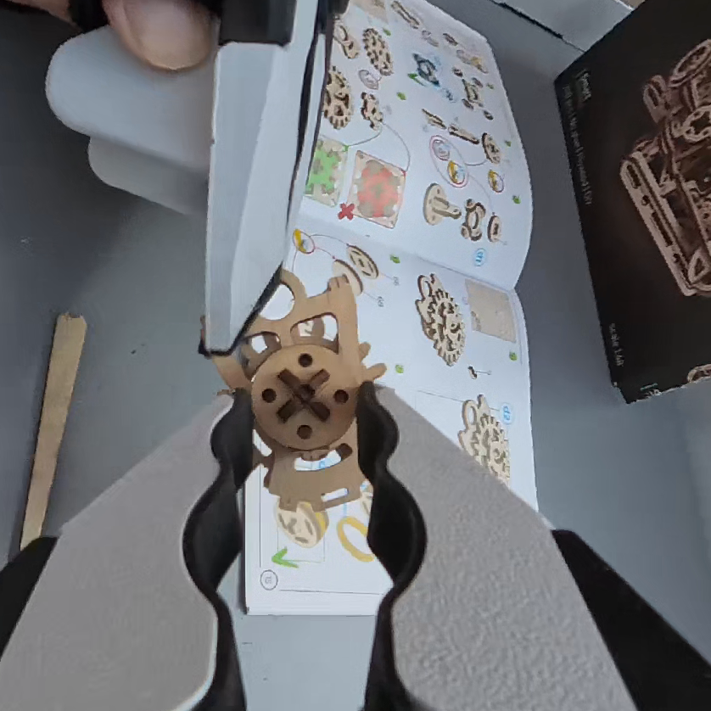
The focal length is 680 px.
1. What's the distance from my viewpoint to pixel (378, 540)?
(1) 0.059 meters
(2) 0.107 meters
(2) 0.107 meters
2. What's the distance from my viewpoint to pixel (501, 97)?
(1) 0.682 meters
(2) 2.241 meters
(3) 0.376 meters
(4) 1.236 meters
(3) 0.376 meters
3. What's the distance from my viewpoint to pixel (262, 216)?
(1) 0.344 meters
(2) 0.075 meters
(3) 0.160 meters
(4) 0.035 meters
(3) 0.160 meters
4. What's the distance from my viewpoint to pixel (317, 53)?
(1) 0.204 meters
(2) 0.124 meters
(3) 0.046 meters
(4) 0.075 meters
(1) 0.204 meters
5. What's the distance from my viewpoint to pixel (302, 484)?
(1) 0.086 meters
(2) 0.490 meters
(3) 0.154 meters
(4) 0.275 meters
(3) 0.154 meters
6. What's the distance from my viewpoint to pixel (560, 656)?
(1) 0.039 meters
(2) 0.074 meters
(2) 0.074 meters
7. Is pixel (13, 11) less than 0.41 meters out from the lens?
(1) No
(2) Yes
(2) Yes
8. Tell me the distance between pixel (560, 656) and pixel (501, 97).
(1) 0.170 meters
(2) 0.346 meters
(3) 0.704 meters
(2) 0.346 meters
